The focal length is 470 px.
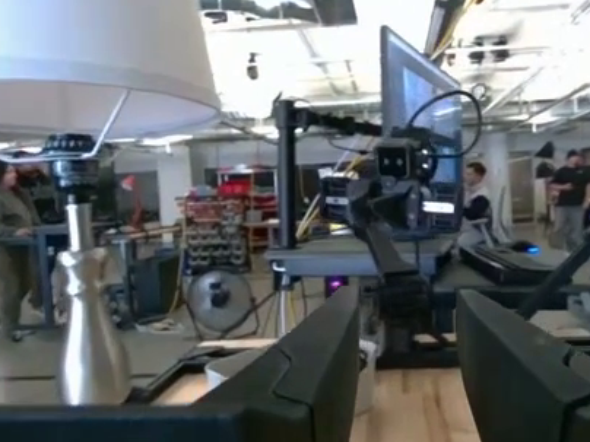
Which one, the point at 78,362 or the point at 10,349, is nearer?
the point at 78,362

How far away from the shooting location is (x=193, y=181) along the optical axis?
13.774 feet

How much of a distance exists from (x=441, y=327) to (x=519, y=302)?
0.144 meters

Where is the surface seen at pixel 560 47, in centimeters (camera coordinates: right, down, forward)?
(221.1, -146.0, 367.3)

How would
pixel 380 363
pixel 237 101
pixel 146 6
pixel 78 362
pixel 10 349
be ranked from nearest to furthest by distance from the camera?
pixel 146 6 → pixel 78 362 → pixel 380 363 → pixel 10 349 → pixel 237 101

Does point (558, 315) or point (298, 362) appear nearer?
point (298, 362)

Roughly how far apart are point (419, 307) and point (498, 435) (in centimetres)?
66.9

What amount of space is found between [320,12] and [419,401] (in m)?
3.281

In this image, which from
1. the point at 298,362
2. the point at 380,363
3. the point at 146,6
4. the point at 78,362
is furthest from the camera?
the point at 380,363

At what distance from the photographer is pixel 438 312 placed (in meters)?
0.781

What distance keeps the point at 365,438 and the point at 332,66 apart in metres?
4.095

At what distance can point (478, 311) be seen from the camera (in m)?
0.087

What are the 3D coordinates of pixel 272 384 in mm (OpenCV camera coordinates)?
(-3, 22, 64)

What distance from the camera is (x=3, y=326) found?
3537 mm

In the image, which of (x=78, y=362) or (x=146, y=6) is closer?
(x=146, y=6)

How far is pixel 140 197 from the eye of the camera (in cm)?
413.4

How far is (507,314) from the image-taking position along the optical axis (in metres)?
0.084

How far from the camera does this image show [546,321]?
27.71 inches

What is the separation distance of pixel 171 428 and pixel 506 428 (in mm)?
60

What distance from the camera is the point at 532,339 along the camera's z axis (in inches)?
2.88

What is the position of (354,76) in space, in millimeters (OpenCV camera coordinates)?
(541, -1300, 4234)

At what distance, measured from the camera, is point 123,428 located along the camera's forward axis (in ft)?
0.122

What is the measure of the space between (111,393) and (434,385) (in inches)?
13.93
